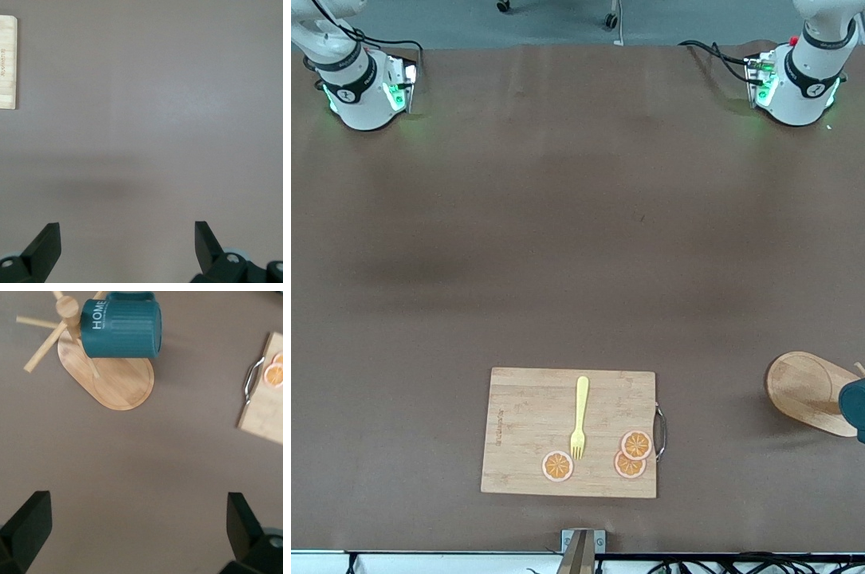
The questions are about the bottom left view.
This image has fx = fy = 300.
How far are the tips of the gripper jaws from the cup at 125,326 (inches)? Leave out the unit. 10.5
